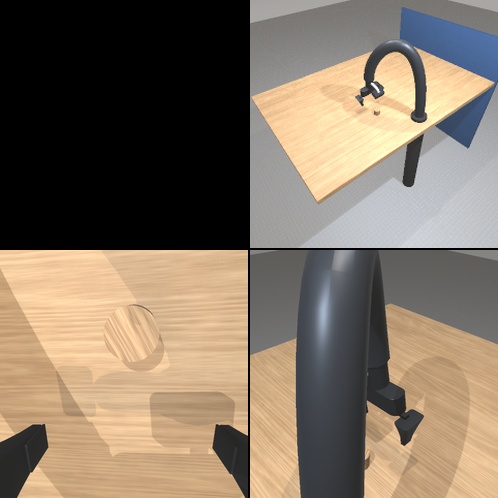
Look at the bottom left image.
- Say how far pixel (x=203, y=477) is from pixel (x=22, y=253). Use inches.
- 10.6 inches
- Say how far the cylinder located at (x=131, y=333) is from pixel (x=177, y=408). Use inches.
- 3.6 inches
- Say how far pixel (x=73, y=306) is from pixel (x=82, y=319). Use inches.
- 0.5 inches
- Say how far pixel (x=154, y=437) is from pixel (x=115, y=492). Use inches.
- 4.0 inches
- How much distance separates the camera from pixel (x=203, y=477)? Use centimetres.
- 19.8 centimetres
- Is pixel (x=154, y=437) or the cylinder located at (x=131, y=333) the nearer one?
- the cylinder located at (x=131, y=333)
